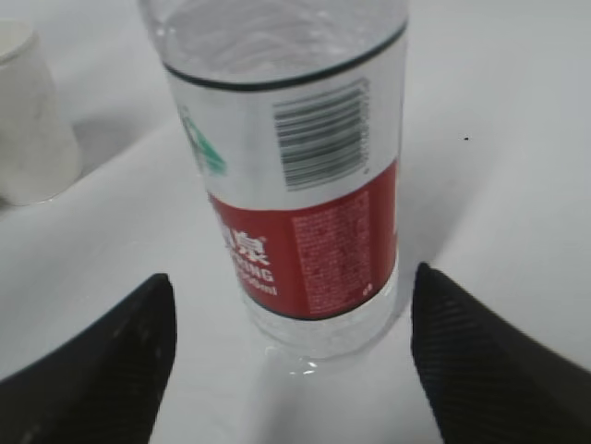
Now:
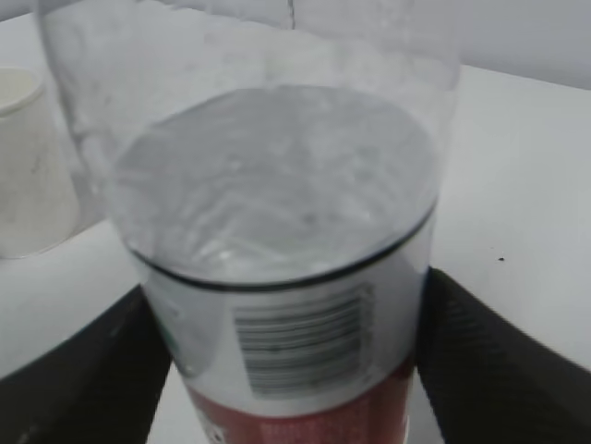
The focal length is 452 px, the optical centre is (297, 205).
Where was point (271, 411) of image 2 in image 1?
[301, 203]
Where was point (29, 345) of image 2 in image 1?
[58, 270]
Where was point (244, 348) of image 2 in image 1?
[280, 141]
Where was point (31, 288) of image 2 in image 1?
[49, 227]
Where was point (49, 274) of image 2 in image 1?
[63, 213]
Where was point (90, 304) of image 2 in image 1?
[107, 231]
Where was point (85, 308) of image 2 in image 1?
[104, 235]
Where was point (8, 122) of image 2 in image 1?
[9, 70]
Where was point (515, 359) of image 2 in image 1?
on the gripper
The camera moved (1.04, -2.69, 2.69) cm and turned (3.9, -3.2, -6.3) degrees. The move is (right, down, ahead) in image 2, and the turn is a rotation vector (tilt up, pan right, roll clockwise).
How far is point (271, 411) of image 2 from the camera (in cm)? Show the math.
In image 1: (301, 203)
Lens distortion: small
With the camera's turn undone = (301, 203) rotated by (-3.9, 3.2, 6.3) degrees = (325, 236)
Parallax in y = 236 - 411 = -175 px
Pixels from centre = 236 - 205 = 31 px
Depth = (focal length · move down - pixels from centre · move ahead) / parallax = (452 · (-2.69) - 31 · 2.69) / (-175) = (-1215.88 - 83.39) / (-175) = -1299.27 / (-175) = 7.4 cm
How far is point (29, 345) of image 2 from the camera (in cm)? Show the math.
In image 1: (58, 270)
Lens distortion: small
With the camera's turn undone = (58, 270) rotated by (-3.9, 3.2, 6.3) degrees = (80, 275)
Parallax in y = 275 - 345 = -70 px
Pixels from centre = 275 - 205 = 70 px
Depth = (focal length · move down - pixels from centre · move ahead) / parallax = (452 · (-2.69) - 70 · 2.69) / (-70) = (-1215.88 - 188.3) / (-70) = -1404.18 / (-70) = 20.1 cm
